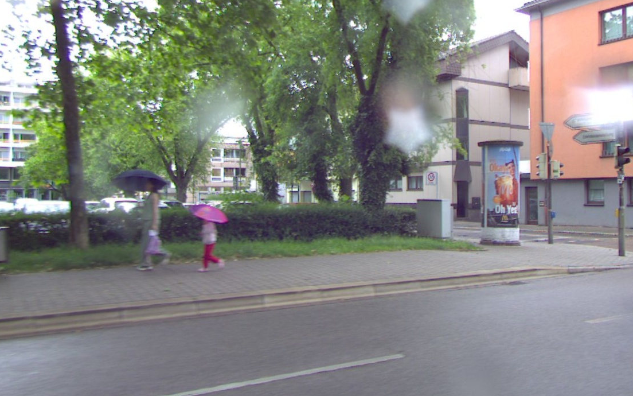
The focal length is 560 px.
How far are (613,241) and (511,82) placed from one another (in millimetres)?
28014

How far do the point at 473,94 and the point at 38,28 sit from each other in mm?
31044

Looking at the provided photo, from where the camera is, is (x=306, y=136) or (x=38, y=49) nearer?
(x=38, y=49)

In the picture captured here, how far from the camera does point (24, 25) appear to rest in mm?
13929

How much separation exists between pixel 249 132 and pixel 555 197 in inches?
668

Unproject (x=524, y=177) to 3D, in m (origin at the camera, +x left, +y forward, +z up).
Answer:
(-12.08, 32.55, 1.17)

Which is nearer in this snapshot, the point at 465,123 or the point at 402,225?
the point at 402,225

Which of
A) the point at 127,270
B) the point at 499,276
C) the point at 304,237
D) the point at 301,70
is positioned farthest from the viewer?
the point at 301,70

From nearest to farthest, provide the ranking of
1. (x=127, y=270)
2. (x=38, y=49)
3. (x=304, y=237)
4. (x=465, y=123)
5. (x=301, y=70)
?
(x=127, y=270) → (x=38, y=49) → (x=304, y=237) → (x=301, y=70) → (x=465, y=123)

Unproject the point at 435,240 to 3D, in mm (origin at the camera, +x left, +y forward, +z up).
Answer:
(-3079, 14576, -1037)

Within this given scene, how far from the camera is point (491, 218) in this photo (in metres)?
18.0

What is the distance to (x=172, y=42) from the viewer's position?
1480cm

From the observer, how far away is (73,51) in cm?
1384

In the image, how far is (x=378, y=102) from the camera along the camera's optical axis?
17366mm

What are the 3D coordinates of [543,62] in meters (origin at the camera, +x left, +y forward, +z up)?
(-12.63, 30.92, 7.23)

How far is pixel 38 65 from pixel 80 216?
416 centimetres

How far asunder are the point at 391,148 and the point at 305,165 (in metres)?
5.04

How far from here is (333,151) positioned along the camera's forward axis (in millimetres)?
20840

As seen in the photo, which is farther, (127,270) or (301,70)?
(301,70)

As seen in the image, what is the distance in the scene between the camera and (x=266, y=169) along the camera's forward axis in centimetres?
2942

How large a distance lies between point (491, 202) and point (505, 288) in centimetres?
913

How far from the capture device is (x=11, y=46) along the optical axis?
1383cm

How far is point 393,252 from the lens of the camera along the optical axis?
12389 mm
